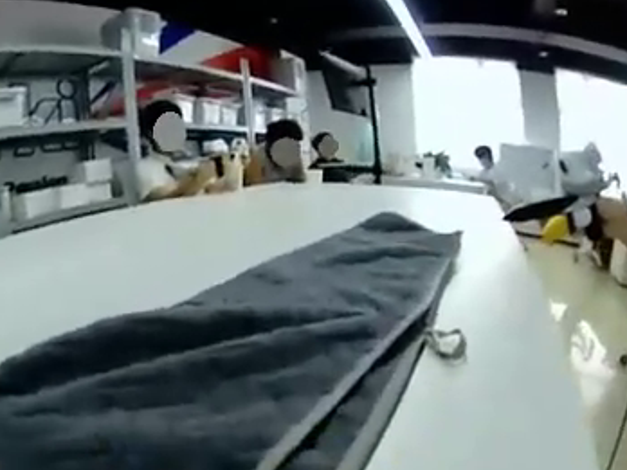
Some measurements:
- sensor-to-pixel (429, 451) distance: 0.14 meters
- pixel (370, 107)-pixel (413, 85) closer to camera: pixel (370, 107)
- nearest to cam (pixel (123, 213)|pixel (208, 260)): pixel (208, 260)
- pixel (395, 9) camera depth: 3.59 meters
